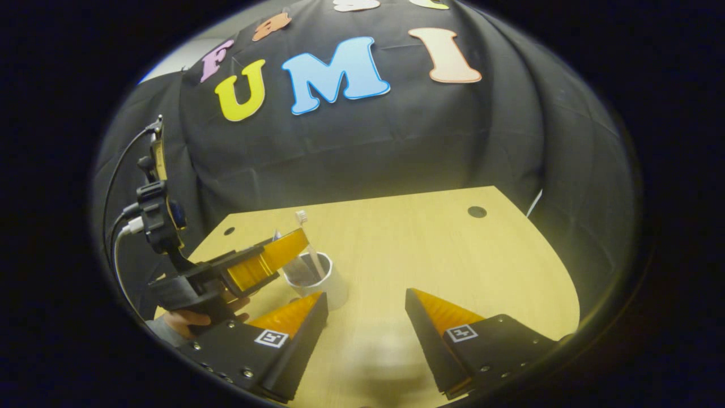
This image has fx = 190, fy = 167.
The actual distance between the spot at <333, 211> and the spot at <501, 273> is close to 19.5 inches.
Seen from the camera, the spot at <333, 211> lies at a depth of 22.3 inches.
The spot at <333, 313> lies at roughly 10.4 inches from the camera.
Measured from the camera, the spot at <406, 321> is 8.9 inches away.
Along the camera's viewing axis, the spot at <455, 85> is 14.9 inches out.
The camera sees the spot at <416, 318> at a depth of 4.2 inches.
